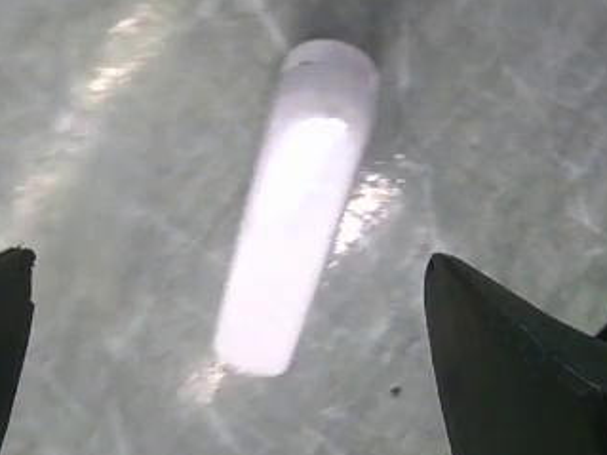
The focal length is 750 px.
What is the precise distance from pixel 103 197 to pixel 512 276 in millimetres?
146

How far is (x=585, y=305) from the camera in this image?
0.27m

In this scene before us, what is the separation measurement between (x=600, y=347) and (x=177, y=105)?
0.18 meters

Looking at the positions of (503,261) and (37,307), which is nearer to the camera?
(503,261)

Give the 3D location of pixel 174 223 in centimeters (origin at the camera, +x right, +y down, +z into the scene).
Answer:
(-4.7, -0.2, 26.7)

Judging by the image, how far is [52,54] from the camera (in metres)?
0.24

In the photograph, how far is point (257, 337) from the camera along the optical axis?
0.23 metres

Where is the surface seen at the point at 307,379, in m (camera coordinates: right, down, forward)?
(0.001, 0.057, 0.289)

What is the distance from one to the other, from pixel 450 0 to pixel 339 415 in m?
0.16

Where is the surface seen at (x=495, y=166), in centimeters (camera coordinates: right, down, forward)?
(6.2, -2.0, 24.8)

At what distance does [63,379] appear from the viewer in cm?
30.0

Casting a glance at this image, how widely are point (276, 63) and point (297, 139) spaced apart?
54 mm

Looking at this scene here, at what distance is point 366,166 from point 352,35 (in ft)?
0.14

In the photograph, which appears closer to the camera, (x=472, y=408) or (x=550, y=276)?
(x=472, y=408)

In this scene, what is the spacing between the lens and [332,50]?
0.23 m

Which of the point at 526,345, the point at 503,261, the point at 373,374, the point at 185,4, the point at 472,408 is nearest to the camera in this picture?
the point at 526,345

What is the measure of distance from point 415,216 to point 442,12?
0.225 ft

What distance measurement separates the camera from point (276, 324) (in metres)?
0.23

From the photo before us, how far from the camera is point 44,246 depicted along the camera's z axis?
0.904 ft

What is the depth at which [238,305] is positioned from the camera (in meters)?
0.23

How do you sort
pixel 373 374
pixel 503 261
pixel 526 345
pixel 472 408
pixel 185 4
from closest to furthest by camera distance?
pixel 526 345 → pixel 472 408 → pixel 185 4 → pixel 503 261 → pixel 373 374

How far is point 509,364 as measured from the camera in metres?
0.10

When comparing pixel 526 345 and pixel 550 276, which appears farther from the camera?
pixel 550 276
